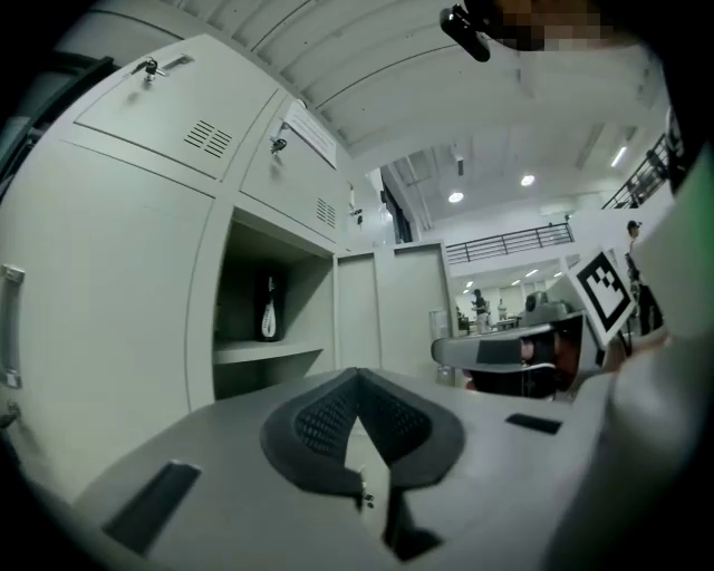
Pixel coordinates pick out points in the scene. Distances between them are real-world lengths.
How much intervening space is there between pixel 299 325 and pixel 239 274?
29.3cm

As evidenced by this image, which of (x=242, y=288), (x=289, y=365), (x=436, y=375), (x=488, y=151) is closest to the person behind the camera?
(x=436, y=375)

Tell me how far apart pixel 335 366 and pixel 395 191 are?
5153mm

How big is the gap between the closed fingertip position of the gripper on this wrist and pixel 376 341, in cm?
24.9

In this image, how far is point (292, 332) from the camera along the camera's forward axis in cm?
46.8

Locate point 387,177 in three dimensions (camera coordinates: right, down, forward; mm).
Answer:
(842, -2847, 3982)

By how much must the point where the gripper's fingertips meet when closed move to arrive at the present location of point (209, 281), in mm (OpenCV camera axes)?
(-187, -58, 58)

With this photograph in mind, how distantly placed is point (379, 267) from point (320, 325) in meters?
0.208

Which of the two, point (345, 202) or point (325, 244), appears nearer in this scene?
point (325, 244)

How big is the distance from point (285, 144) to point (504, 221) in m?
6.991

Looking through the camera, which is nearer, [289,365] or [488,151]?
[289,365]

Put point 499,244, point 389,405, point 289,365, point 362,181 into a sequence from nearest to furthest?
point 389,405 → point 289,365 → point 362,181 → point 499,244

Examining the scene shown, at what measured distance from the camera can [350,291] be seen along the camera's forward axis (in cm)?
39.1

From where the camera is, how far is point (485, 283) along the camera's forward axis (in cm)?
503.3

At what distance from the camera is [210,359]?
0.152 m

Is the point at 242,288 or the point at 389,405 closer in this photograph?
the point at 389,405

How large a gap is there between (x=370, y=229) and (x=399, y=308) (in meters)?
0.391

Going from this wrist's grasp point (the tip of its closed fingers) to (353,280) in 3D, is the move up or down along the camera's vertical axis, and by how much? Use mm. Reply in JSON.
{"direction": "up", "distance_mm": 65}

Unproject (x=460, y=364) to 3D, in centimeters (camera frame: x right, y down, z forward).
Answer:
(8.5, 6.5, 11.8)

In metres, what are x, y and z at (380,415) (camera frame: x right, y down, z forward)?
(0.014, 0.072, 0.079)

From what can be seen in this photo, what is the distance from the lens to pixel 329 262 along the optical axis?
43.6cm

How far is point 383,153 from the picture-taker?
4.266 ft

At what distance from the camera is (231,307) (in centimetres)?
48.1

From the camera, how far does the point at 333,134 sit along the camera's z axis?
4.029ft

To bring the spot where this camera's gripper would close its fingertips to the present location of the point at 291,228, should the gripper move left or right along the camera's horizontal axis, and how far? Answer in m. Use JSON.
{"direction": "left", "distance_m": 0.128}

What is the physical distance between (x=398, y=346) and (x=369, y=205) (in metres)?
0.573

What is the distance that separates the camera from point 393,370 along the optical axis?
12.61 inches
